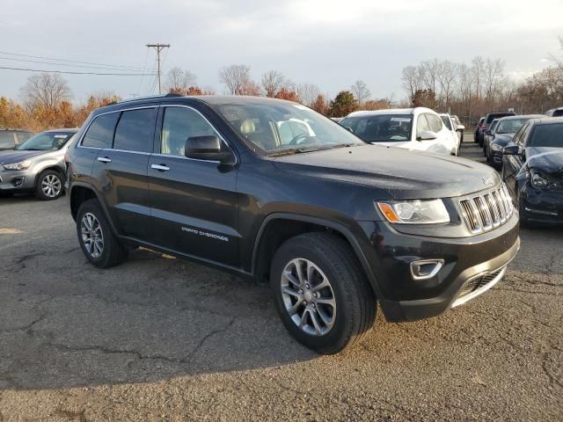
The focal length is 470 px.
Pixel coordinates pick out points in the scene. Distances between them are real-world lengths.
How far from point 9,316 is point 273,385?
103 inches

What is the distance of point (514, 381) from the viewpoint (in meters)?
2.79

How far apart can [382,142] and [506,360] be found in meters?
5.55

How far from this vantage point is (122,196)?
4.68m

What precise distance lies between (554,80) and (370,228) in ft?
147

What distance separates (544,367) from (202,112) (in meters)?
3.07

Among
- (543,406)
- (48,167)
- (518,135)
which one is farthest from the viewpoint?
(48,167)

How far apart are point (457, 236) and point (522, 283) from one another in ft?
6.42

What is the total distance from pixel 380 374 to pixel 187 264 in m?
2.92

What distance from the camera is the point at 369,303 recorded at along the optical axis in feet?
9.75

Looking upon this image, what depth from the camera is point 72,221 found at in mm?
8094

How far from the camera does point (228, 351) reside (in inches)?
131

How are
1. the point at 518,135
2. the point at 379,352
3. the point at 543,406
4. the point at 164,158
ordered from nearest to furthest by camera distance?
the point at 543,406 < the point at 379,352 < the point at 164,158 < the point at 518,135

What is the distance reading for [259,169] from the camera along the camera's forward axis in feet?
11.2

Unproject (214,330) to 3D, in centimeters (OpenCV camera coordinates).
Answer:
(-53, 93, 368)

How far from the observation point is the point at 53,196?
1073 centimetres

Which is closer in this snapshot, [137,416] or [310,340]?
[137,416]

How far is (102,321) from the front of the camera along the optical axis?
3.91 m

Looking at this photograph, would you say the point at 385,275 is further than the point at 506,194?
No

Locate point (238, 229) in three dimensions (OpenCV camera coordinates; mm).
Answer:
(-322, 143, 3545)

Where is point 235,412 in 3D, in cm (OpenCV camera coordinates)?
(-26, 114, 265)

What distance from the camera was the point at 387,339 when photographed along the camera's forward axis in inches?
133

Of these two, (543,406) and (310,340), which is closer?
(543,406)
